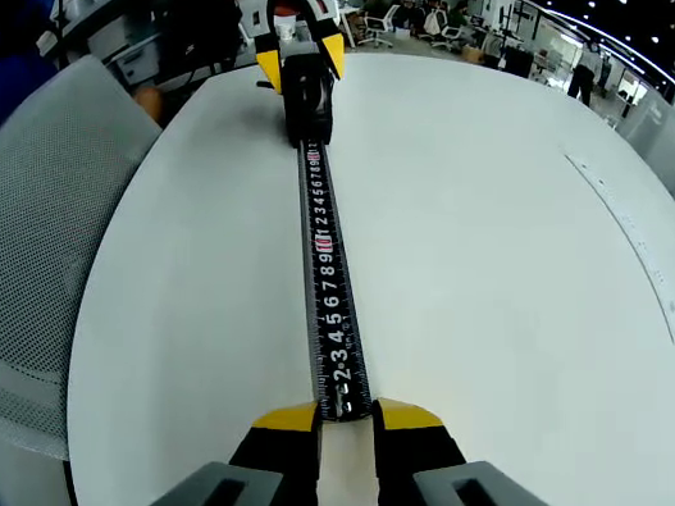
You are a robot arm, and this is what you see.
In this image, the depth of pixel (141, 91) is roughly 29in.
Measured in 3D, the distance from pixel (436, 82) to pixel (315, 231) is 16in.
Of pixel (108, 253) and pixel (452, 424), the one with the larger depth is pixel (108, 253).
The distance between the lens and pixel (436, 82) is 15in.
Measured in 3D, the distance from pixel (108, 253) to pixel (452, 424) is 12in.
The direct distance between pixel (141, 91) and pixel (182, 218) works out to 41in.
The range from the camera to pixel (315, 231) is 7in.
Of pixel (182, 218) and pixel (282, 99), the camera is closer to pixel (182, 218).
